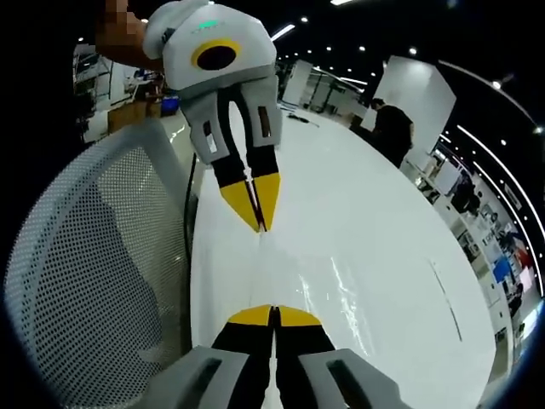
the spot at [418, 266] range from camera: 34.2 cm
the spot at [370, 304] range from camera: 23.7 cm
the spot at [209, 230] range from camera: 25.6 cm
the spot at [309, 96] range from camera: 449.1 cm
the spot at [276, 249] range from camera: 26.9 cm
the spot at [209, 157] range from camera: 13.6 cm
